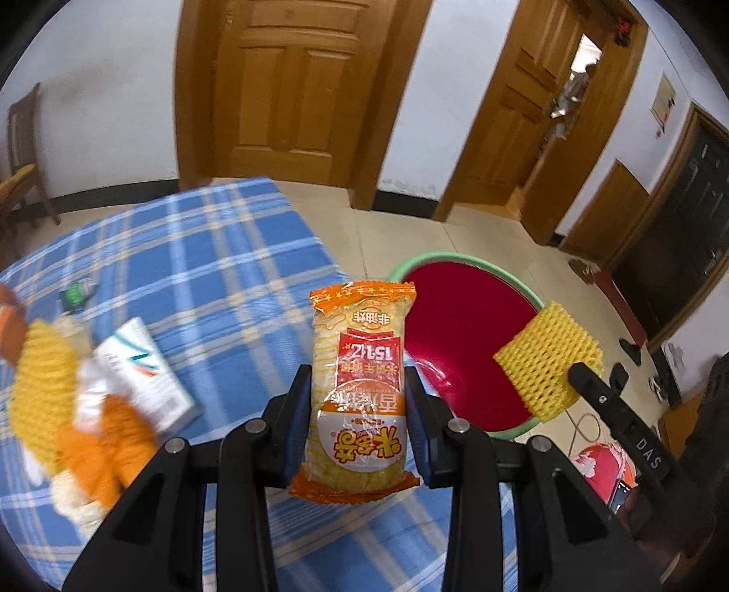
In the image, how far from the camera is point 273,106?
106.6cm

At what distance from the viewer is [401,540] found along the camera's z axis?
0.128m

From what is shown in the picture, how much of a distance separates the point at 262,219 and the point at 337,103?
1.169 metres

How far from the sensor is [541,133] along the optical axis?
4.654 feet

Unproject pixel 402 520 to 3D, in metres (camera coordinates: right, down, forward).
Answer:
(0.026, 0.140, 0.138)

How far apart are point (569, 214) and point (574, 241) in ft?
0.933

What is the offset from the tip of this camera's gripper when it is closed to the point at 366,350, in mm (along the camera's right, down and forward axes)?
(2, -16, -23)

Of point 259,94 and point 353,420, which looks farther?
point 259,94

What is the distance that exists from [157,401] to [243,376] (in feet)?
0.215

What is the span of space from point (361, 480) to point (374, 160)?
1.280 metres

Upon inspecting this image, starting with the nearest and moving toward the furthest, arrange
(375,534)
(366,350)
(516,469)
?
(516,469) < (366,350) < (375,534)

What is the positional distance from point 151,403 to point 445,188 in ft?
4.780

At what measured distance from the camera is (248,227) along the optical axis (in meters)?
0.283

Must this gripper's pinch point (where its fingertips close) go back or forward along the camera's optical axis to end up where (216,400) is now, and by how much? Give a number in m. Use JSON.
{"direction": "forward", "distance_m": 0.033}

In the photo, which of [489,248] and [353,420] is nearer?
[353,420]

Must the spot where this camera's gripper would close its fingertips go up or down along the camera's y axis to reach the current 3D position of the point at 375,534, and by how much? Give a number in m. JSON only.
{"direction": "down", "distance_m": 0.110}

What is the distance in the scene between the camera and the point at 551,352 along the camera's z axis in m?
0.175

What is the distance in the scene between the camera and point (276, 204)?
1.059ft

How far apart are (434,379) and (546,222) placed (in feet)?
5.680

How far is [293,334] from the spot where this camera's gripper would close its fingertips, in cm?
9.7

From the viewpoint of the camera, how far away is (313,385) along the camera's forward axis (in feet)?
0.340

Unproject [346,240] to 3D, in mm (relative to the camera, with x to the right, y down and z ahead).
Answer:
(-66, -263, 1186)

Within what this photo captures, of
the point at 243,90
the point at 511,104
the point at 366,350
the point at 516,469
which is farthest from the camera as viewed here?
the point at 511,104

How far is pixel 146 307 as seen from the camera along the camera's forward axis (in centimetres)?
19.1

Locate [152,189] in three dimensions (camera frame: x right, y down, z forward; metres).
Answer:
(-1.053, -0.568, 1.039)

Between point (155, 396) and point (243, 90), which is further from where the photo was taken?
point (243, 90)

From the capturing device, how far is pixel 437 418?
82 mm
